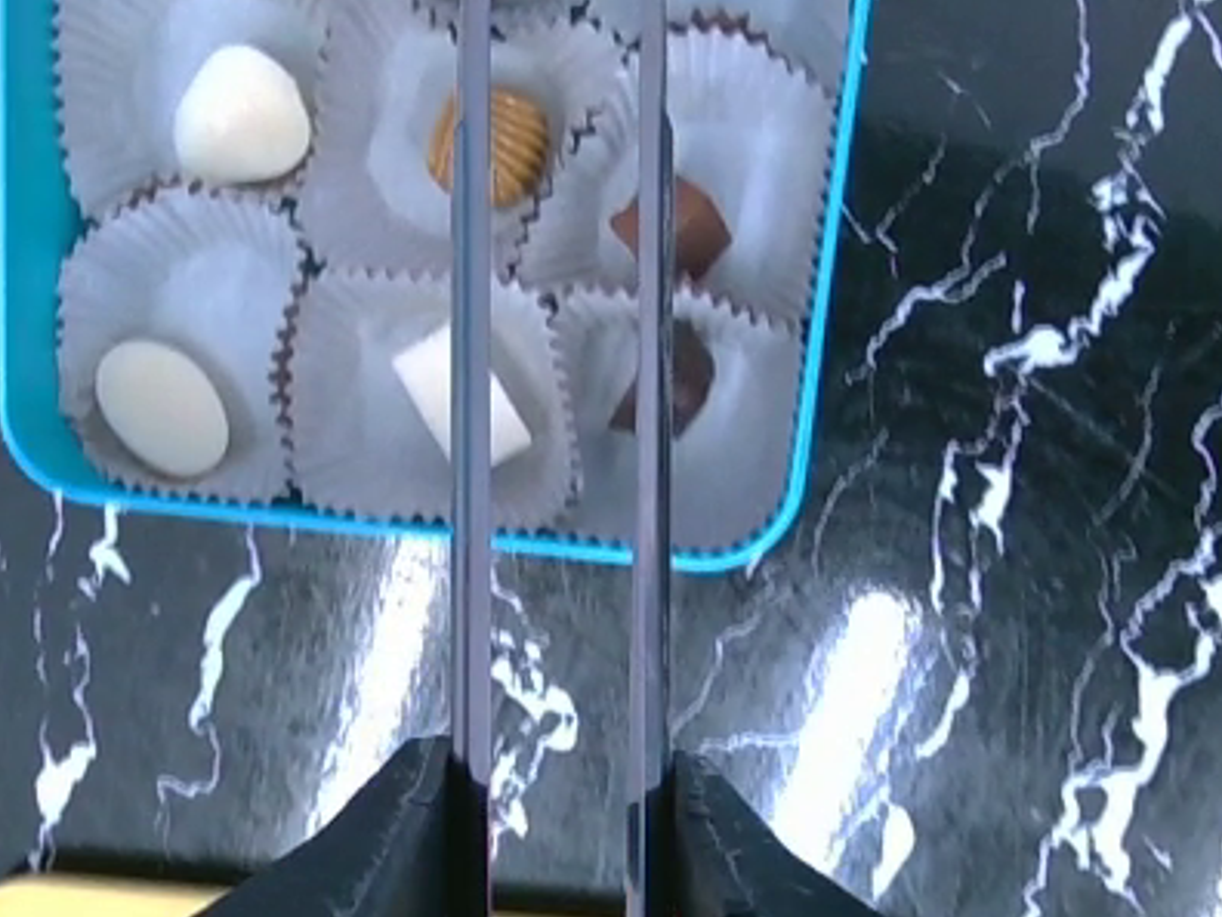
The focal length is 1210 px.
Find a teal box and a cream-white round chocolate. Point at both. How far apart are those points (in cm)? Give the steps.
Teal box: pixel (38, 220), depth ≈ 28.1 cm
Cream-white round chocolate: pixel (245, 118), depth ≈ 28.5 cm
Gap in the image plane ≈ 5.4 cm
Depth gap = 28.5 − 28.1 = 0.4 cm
Total distance = √(gap in the image plane² + depth gap²) = √(5.4² + 0.4²) = 5.4 cm
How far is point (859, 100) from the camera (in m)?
0.297
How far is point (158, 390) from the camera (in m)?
0.310
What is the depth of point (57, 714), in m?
0.350
